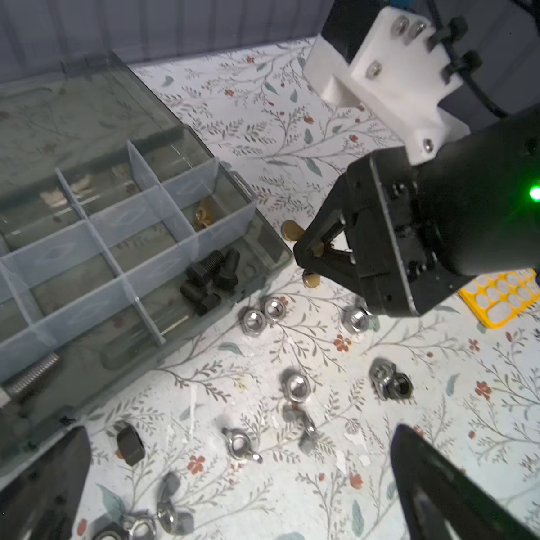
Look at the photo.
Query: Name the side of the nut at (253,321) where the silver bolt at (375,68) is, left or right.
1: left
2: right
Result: 2
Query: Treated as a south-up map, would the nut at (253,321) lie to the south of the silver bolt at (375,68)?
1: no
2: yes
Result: 1
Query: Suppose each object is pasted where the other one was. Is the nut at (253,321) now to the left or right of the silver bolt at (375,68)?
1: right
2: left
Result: 1
